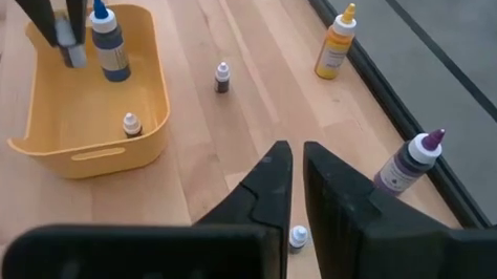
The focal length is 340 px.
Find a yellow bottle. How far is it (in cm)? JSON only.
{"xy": [340, 34], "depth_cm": 44.2}
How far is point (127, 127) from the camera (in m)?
0.370
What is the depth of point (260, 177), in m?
0.079
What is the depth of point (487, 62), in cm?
186.3
